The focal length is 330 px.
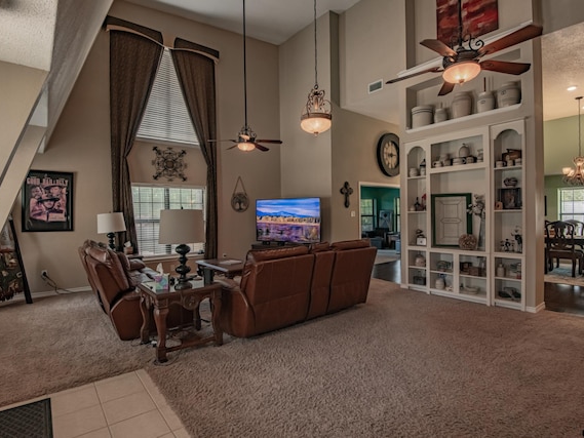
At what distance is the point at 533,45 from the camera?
4.15 metres

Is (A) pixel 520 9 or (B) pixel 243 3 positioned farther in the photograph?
(B) pixel 243 3

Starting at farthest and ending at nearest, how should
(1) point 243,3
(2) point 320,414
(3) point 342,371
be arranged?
1. (1) point 243,3
2. (3) point 342,371
3. (2) point 320,414

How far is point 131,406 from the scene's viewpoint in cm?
242

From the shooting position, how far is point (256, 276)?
10.7 ft

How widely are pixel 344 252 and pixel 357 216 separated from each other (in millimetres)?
3618

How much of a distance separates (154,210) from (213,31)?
411 centimetres

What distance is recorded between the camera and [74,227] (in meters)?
5.91

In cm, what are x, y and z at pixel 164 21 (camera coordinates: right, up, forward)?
(-254, 396, 676)

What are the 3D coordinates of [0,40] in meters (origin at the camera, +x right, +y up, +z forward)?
(-1.40, 0.86, 1.65)

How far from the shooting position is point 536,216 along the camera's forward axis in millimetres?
4141

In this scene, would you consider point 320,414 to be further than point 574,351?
No

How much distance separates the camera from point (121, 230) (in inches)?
217

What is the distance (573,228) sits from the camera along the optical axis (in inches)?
248

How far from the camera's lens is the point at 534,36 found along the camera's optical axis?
2781 mm

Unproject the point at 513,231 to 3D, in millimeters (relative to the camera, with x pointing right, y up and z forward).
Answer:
(3118, -174, 4552)

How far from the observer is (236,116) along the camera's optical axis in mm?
7603

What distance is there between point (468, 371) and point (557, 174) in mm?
8991

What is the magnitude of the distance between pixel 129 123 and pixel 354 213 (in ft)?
15.9

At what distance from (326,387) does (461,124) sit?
4215mm

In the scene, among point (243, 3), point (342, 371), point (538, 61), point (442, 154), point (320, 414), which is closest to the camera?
point (320, 414)

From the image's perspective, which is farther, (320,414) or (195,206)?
(195,206)

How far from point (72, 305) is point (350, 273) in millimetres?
4128
